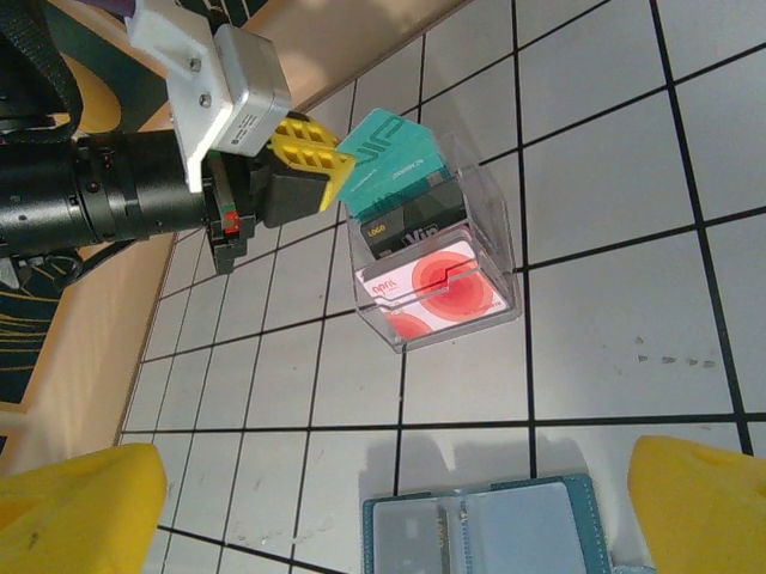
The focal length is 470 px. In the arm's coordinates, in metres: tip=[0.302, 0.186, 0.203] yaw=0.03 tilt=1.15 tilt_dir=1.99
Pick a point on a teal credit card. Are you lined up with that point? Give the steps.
Teal credit card: pixel (400, 160)
Going straight down, the gripper lands at: (665, 523)
Gap right in the image ≈ -0.079 m
Gap up in the image ≈ 0.226 m
Image right, in the arm's axes = (cos(yaw), sin(yaw)) = (cos(0.03), sin(0.03)) = (1.000, 0.030)
Image up, in the arm's axes = (-sin(yaw), cos(yaw)) = (-0.030, 1.000)
Move = gap right * image right + gap up * image up = -0.079 * (1.000, 0.030) + 0.226 * (-0.030, 1.000) = (-0.086, 0.224) m
New position = tip + move = (0.302, 0.186) + (-0.086, 0.224) = (0.216, 0.410) m
Distance to move = sqrt((-0.086)^2 + 0.224^2) = 0.240 m
Lined up (within 0.02 m)? 0.240 >= 0.02, so no
